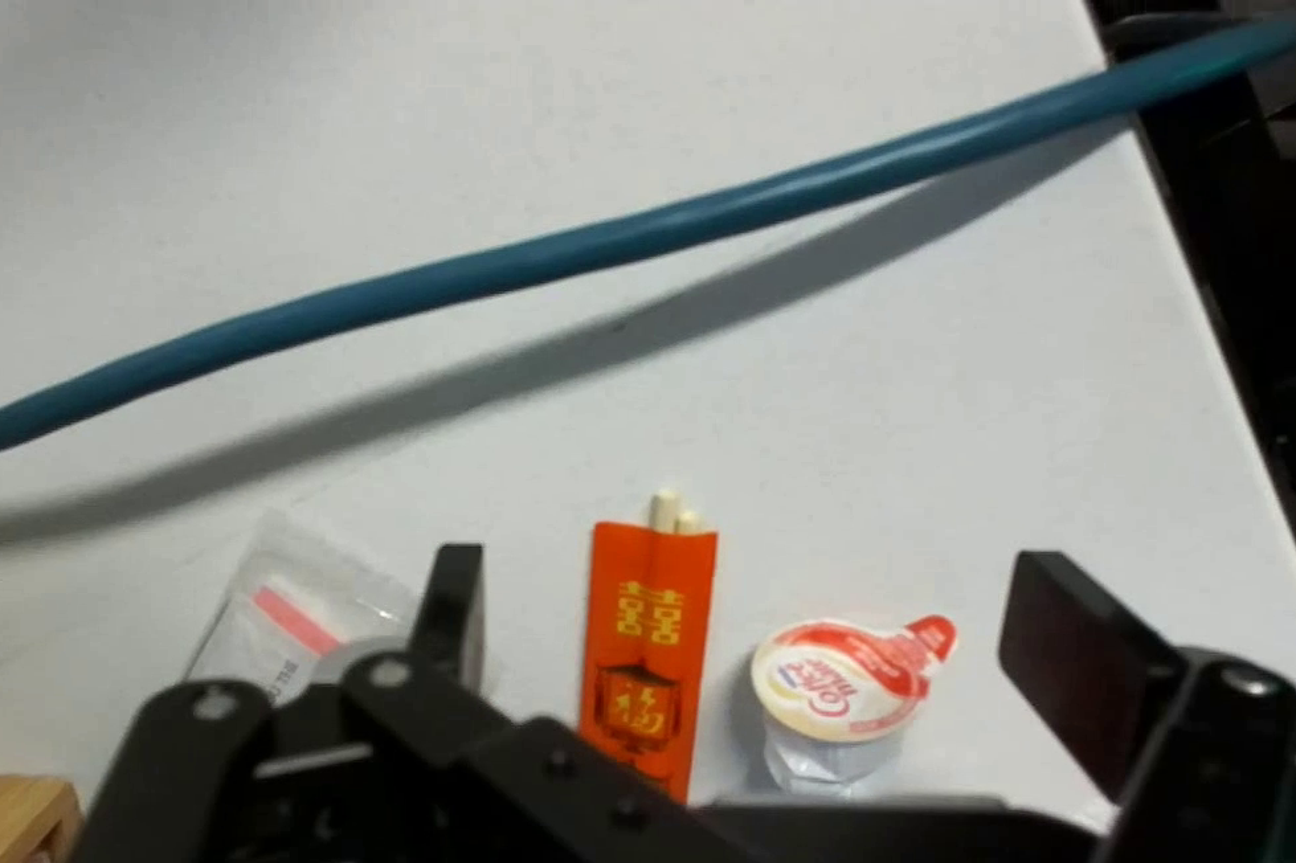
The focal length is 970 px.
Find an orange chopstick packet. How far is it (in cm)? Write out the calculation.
Location: (646, 649)
Endpoints: (586, 637), (706, 649)
Apparent span = √((706 - 586)² + (649 - 637)²) = 121 px
Physical span ≈ 2.8 cm
Depth = focal length · physical span / apparent span = 970 · 2.8 / 121 = 22.4 cm
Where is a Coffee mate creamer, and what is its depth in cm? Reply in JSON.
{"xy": [841, 703], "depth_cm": 19.8}
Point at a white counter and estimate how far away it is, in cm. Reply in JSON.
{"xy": [898, 437], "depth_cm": 20.2}
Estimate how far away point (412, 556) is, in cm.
22.7
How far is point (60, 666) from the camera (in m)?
0.25
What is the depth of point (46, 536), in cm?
23.9
